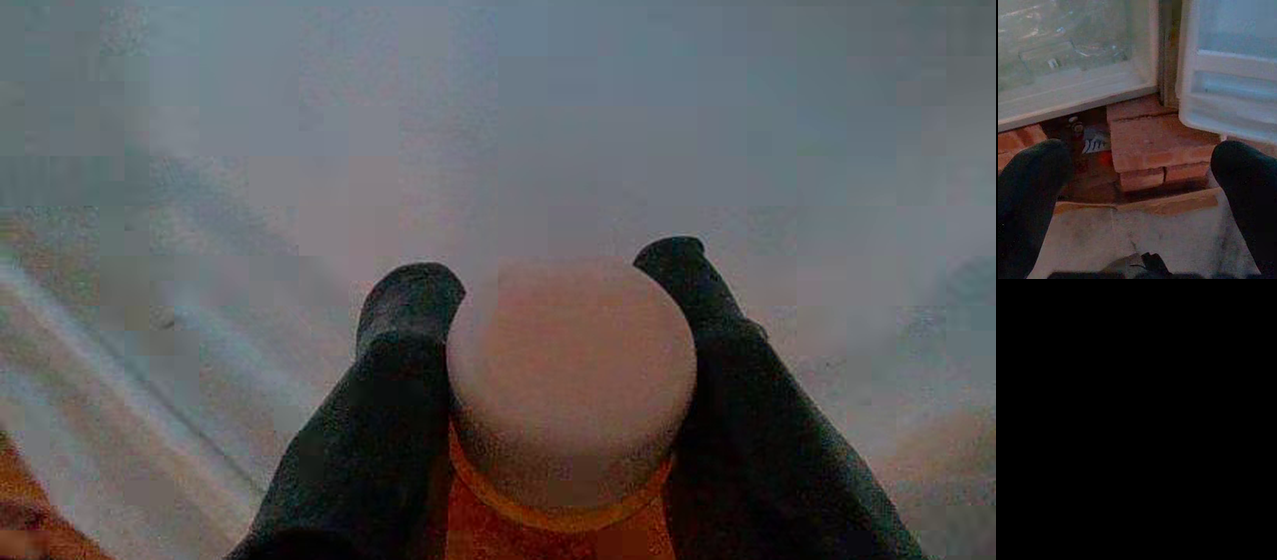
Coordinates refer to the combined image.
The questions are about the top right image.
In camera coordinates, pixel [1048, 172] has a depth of 8.0 cm.
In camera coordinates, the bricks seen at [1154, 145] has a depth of 44.9 cm.
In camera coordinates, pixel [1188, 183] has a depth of 55.4 cm.
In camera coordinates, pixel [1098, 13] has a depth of 43.5 cm.
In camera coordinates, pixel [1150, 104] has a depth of 50.1 cm.
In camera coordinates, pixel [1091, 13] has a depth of 43.1 cm.
